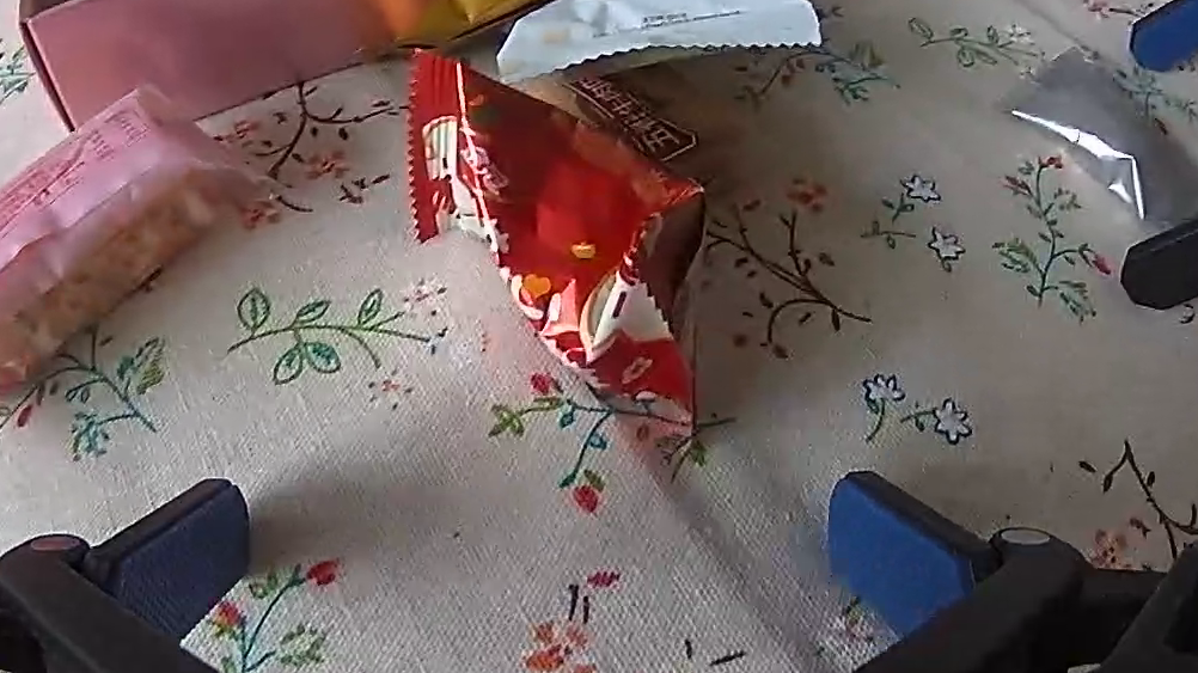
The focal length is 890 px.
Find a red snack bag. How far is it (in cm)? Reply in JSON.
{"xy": [556, 234], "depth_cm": 14.3}
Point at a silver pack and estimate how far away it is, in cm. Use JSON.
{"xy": [1094, 139], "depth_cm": 20.6}
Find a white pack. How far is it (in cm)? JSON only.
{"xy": [664, 19], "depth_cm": 16.8}
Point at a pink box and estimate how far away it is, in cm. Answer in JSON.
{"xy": [257, 7], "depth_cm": 20.3}
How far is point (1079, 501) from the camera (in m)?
0.146
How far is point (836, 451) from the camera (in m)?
0.158
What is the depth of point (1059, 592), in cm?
7.8
